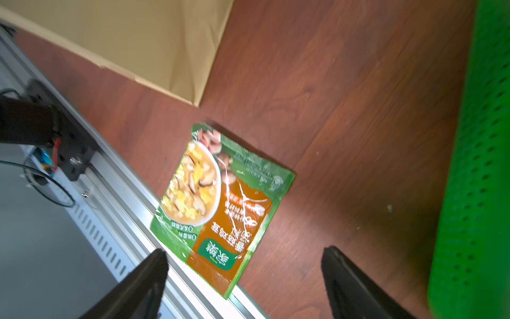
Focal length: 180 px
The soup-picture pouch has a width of 122 millimetres.
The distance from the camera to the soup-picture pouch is 195 millimetres.
